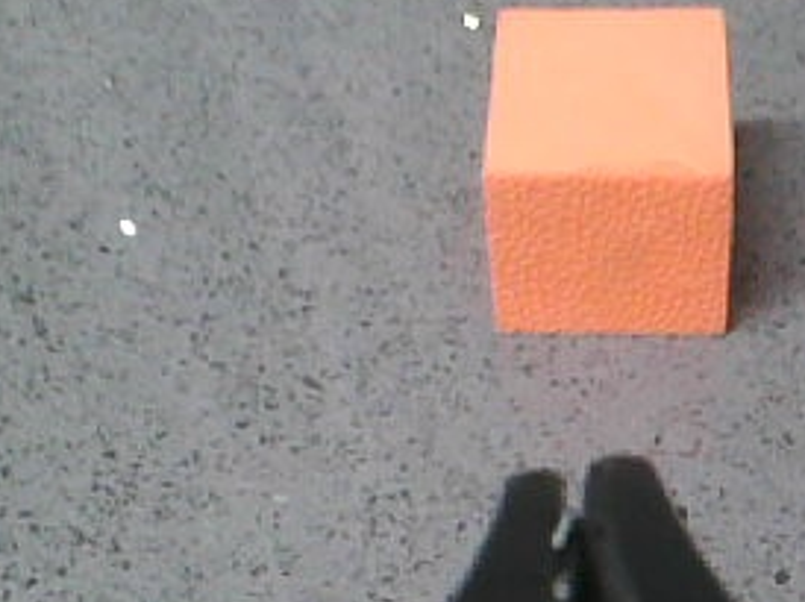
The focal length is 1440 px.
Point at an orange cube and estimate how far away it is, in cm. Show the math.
Location: (606, 118)
Edge pixels: (609, 10), (609, 333)
Span in pixels = 333 - 10 = 323 px
True span ≈ 8.3 cm
Distance = focal length · true span / span in pixels = 1440 · 8.3 / 323 = 37.0 cm
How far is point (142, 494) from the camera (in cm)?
34.6
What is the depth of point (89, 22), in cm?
47.2
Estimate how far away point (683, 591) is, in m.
0.09
